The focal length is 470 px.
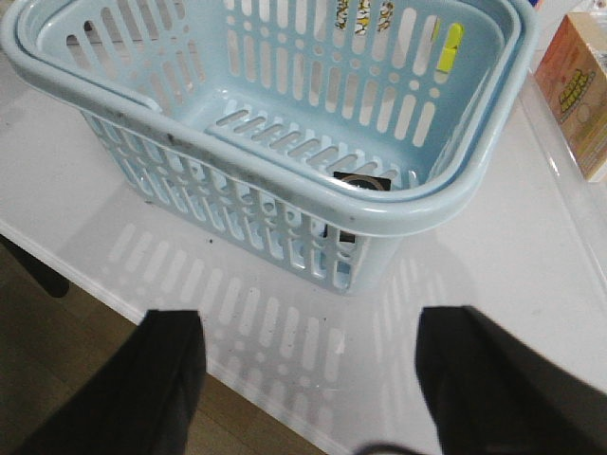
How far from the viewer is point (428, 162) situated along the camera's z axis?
452 mm

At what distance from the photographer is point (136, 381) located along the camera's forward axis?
8.3 cm

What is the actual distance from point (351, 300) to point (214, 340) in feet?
0.387

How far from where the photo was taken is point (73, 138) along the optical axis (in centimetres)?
49.3

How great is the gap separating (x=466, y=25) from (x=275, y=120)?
8.63 inches

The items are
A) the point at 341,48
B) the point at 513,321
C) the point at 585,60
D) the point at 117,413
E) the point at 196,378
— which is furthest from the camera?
the point at 585,60

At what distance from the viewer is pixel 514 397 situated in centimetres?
7.7

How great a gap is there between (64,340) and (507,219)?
1.123 metres

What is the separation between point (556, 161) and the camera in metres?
0.484

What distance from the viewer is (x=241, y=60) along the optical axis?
1.598 feet

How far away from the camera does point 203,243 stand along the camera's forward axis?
42.7 centimetres

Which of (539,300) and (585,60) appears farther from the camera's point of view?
(585,60)

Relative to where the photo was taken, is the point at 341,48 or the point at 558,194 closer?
the point at 341,48

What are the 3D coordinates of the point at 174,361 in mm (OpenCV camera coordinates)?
(-24, 27, 88)

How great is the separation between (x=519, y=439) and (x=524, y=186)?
0.445 m

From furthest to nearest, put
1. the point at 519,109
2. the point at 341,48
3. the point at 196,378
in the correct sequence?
1. the point at 519,109
2. the point at 341,48
3. the point at 196,378

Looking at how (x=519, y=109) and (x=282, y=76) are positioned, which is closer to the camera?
(x=282, y=76)

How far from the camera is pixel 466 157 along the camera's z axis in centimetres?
24.4

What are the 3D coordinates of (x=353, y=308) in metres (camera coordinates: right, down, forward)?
(0.045, 0.078, 0.395)

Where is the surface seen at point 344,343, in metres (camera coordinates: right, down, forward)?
(0.036, 0.103, 0.379)

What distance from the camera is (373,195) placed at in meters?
0.230

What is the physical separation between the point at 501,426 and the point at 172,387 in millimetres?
55

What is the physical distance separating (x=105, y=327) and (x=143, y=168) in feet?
3.160
